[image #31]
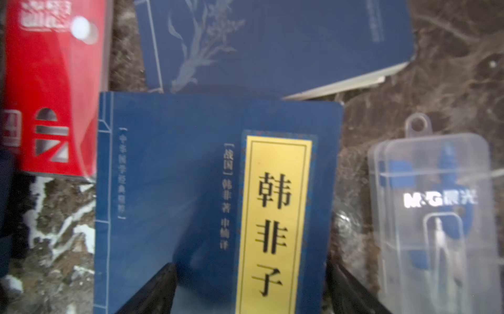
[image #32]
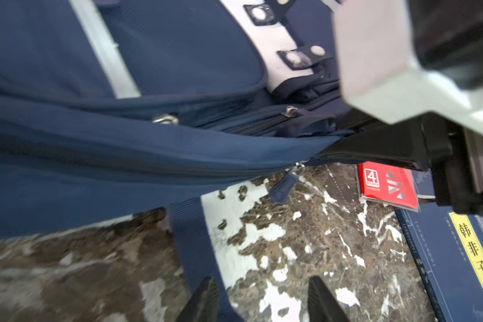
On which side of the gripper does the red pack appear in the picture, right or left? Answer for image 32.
right
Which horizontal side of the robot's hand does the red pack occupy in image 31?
left
